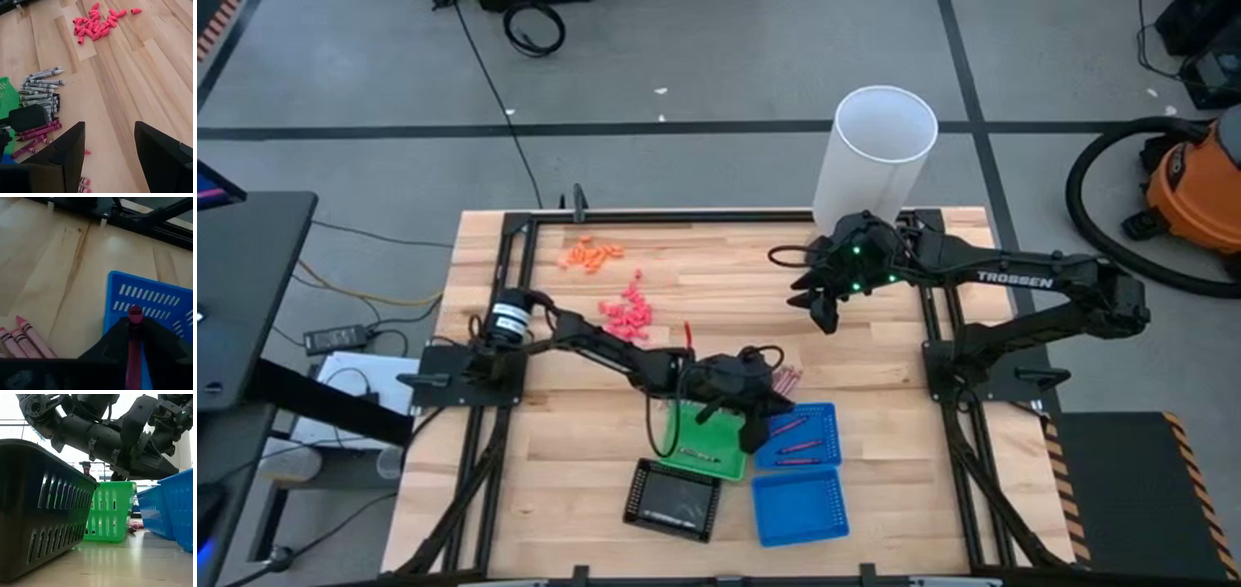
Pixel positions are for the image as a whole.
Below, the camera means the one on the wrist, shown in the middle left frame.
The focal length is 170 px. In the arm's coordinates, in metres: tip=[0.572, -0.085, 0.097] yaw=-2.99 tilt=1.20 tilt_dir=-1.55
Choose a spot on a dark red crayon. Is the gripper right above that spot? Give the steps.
Dark red crayon: at (133, 344)
Where the gripper would land: (136, 325)
Error right in the picture: about -0.003 m
Error up in the picture: about -0.015 m
Picture right, in the arm's axes = (cos(yaw), sin(yaw)) = (cos(-2.99), sin(-2.99)) = (-0.989, -0.151)
Picture up, in the arm's axes = (-sin(yaw), cos(yaw)) = (0.151, -0.989)
Move = error right * picture right + error up * picture up = -0.003 * (-0.989, -0.151) + (-0.015) * (0.151, -0.989) = (0.001, 0.015) m
Goal = tip + move = (0.572, -0.085) + (0.001, 0.015) = (0.573, -0.070) m
Length of the move = sqrt(0.001^2 + 0.015^2) = 0.015 m
Lined up (within 0.02 m)? 0.015 < 0.02, so yes
